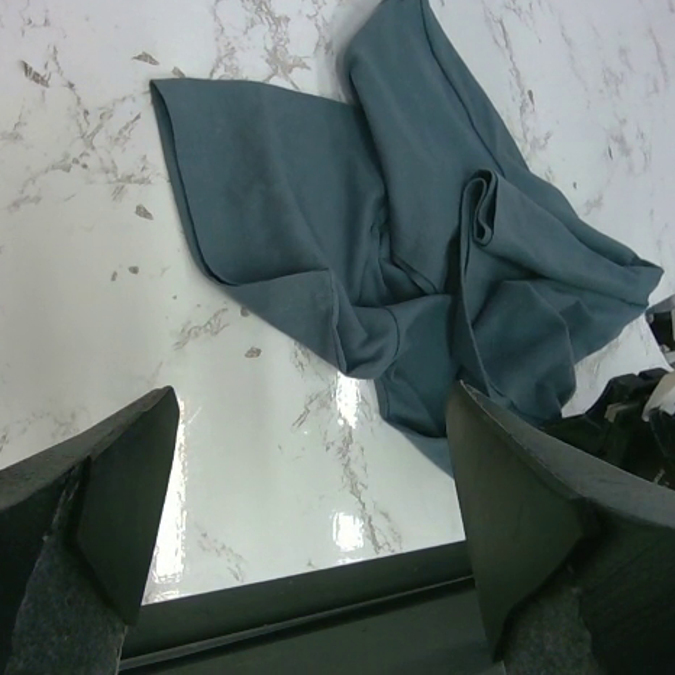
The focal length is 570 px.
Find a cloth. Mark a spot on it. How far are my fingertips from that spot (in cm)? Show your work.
Where the fingertips would meet: pixel (308, 400), depth ~ 14.9 cm
Cloth: pixel (386, 226), depth ~ 39.5 cm
Forward = object depth - fingertip depth = 39.5 - 14.9 = 24.6 cm
Right of the fingertips ~ 5.1 cm
Down from the fingertips ~ -9.0 cm
Straight-line distance = sqrt(forward**2 + right**2 + down**2) = sqrt(24.6**2 + 5.1**2 + (-9.0)**2) = 26.7 cm
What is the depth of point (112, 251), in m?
0.310
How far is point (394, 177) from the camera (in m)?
0.380
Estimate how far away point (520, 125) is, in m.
0.507
